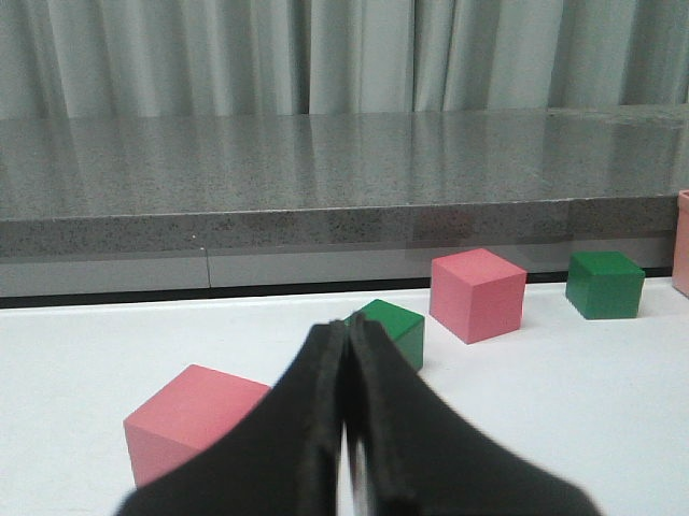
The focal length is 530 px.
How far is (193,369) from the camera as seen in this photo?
1.129 feet

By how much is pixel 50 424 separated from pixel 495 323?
363 millimetres

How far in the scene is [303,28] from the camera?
1093 mm

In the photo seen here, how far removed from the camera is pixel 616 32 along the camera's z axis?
1131 mm

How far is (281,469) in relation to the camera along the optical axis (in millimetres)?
65

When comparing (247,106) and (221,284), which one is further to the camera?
(247,106)

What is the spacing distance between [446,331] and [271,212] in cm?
20.3

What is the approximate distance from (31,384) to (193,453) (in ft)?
0.730

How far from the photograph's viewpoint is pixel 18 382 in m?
0.432

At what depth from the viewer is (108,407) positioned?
0.401 m

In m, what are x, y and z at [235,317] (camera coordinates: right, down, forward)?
(-0.108, 0.082, 0.519)

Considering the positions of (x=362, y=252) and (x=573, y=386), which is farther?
(x=362, y=252)

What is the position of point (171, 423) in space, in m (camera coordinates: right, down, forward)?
(-0.097, 0.106, 0.297)

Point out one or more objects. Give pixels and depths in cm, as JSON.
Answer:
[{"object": "pink cube", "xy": [195, 420], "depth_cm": 29.8}]

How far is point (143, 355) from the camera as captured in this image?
1.524ft

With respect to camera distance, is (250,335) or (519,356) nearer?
(519,356)

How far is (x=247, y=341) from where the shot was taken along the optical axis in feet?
1.576

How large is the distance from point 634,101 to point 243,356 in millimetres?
1120
